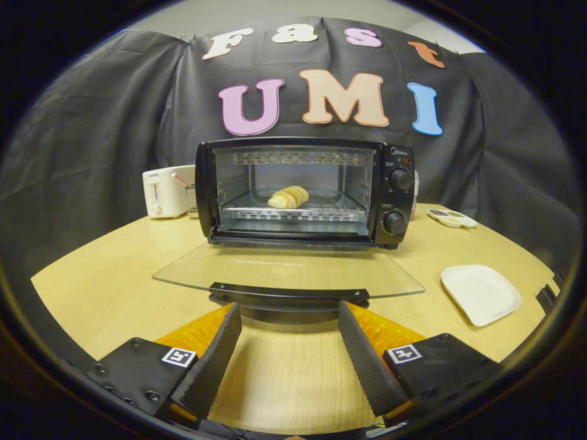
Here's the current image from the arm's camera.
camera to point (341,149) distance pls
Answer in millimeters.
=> about 311 mm
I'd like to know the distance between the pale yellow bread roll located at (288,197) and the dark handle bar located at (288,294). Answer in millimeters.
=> about 202 mm
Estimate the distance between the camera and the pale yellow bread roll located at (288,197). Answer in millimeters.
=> about 326 mm
